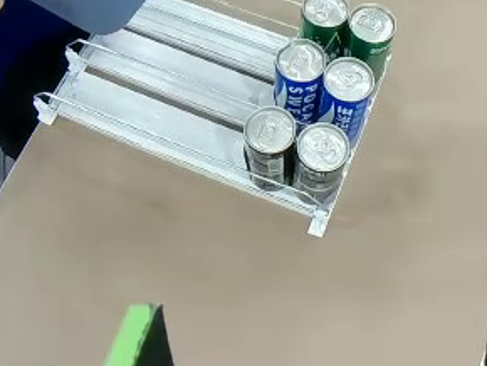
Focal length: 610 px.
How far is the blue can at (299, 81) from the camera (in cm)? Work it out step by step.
Actual size: about 4.6 cm
Endpoints: (276, 78), (321, 84)
Size in pixels = sqrt((321 - 276)^2 + (84 - 78)^2) = 45 px
Distance from the camera = focal length * actual size / size in pixels = 610 * 4.6 / 45 = 62.4 cm
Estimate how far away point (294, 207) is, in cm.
67.9
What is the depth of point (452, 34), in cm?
81.8
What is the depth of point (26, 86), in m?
0.85
